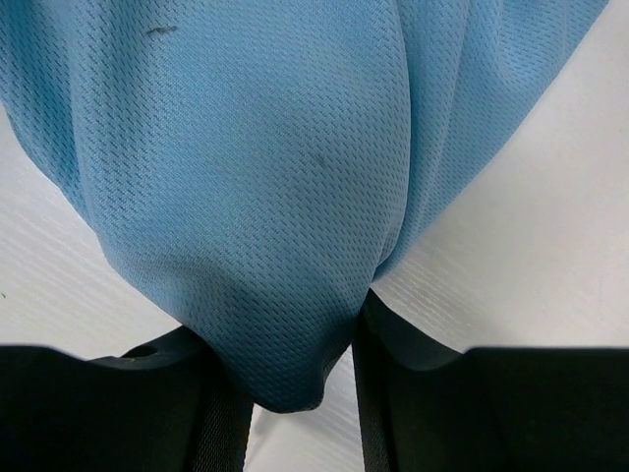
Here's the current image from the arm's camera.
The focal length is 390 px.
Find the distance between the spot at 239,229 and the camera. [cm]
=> 8.7cm
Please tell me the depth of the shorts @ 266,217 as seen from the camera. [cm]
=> 8.8cm
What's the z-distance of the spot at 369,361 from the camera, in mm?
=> 82mm
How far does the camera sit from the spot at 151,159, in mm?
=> 90mm
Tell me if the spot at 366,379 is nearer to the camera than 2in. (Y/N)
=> N
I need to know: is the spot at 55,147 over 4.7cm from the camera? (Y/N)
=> Y
